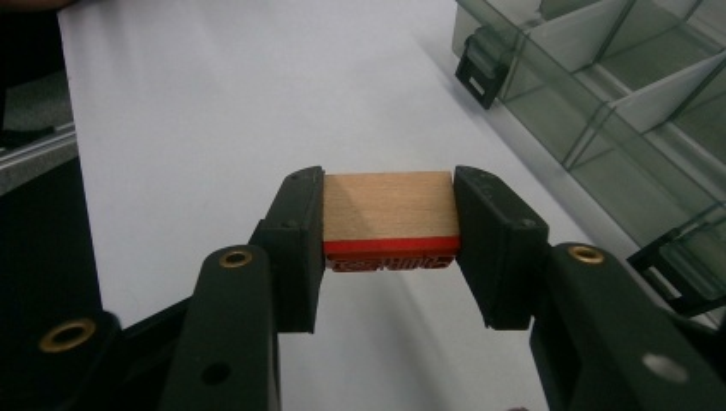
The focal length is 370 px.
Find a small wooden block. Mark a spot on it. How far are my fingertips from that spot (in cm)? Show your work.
Where the fingertips would meet: pixel (391, 227), depth: about 11.2 cm
Small wooden block: pixel (389, 209), depth: about 9.6 cm
Ahead = object depth - fingertip depth = 9.6 - 11.2 = -1.6 cm
Right of the fingertips: about -0.2 cm
Down from the fingertips: about -0.5 cm
Distance = sqrt(ahead^2 + right^2 + down^2) = sqrt((-1.6)^2 + (-0.2)^2 + (-0.5)^2) = 1.7 cm
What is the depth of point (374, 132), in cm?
18.8
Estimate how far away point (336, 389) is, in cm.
13.2
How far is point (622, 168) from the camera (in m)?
0.139
